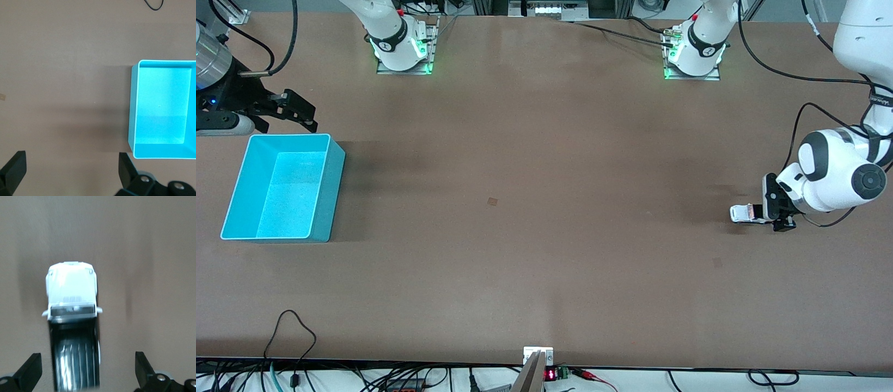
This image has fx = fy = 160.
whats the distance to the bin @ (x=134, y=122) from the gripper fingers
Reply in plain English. About 394 mm from the bin @ (x=134, y=122).
